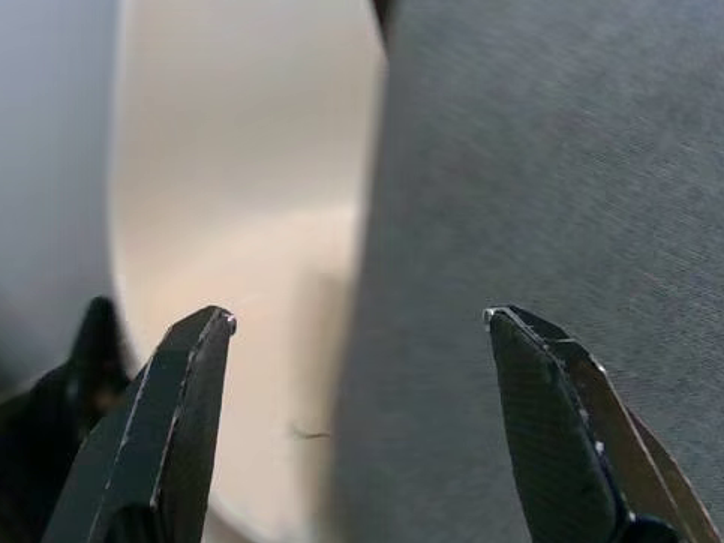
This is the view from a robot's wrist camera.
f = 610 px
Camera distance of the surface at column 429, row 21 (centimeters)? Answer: Roughly 24.1cm
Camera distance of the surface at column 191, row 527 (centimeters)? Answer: Roughly 8.1cm
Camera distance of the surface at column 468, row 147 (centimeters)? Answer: Roughly 21.7cm
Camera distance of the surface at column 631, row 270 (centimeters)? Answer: Roughly 17.1cm
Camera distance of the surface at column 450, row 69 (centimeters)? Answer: Roughly 22.9cm
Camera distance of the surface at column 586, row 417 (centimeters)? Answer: Roughly 8.0cm
